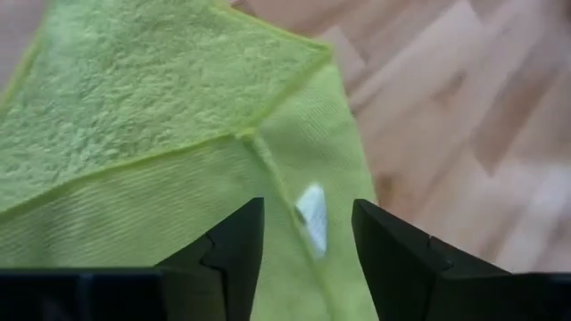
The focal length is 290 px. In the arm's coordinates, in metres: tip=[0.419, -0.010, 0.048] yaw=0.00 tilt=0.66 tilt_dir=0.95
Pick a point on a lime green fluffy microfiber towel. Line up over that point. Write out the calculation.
Lime green fluffy microfiber towel: pixel (175, 115)
Spot straight below the gripper: (265, 213)
Offset right in the image: about -0.049 m
Offset up in the image: about 0.050 m
Image right, in the arm's axes = (cos(yaw), sin(yaw)) = (cos(0.00), sin(0.00)) = (1.000, 0.000)
Image up, in the arm's axes = (-sin(yaw), cos(yaw)) = (0.000, 1.000)
Move = offset right * image right + offset up * image up = -0.049 * (1.000, 0.000) + 0.050 * (0.000, 1.000) = (-0.049, 0.050) m
Target = tip + move = (0.419, -0.010) + (-0.049, 0.050) = (0.370, 0.040) m
Length of the move = sqrt((-0.049)^2 + 0.050^2) = 0.070 m
Lined up already (within 0.02 m)? 0.070 >= 0.02, so no
